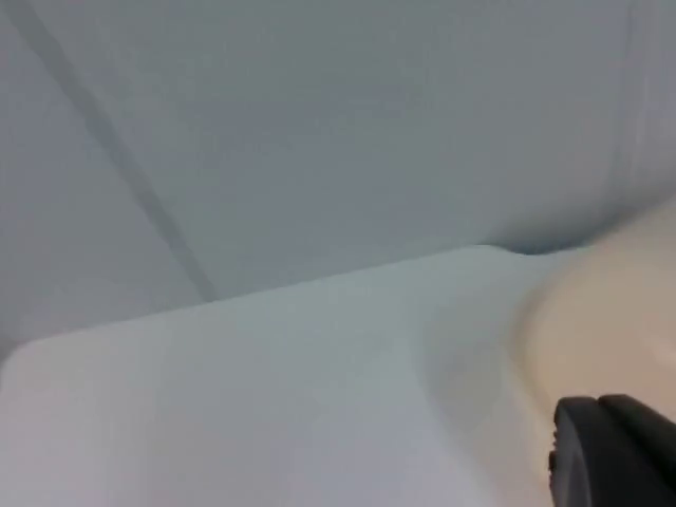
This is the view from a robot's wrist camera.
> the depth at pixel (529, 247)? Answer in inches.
24.7 inches.
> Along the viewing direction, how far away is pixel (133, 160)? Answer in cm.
48.8 centimetres.
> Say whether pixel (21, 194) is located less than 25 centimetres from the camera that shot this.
No.
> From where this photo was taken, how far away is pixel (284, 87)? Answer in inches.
17.9 inches.
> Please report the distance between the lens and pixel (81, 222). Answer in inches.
20.9 inches.
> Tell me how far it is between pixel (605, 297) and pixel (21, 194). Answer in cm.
42.1 centimetres.
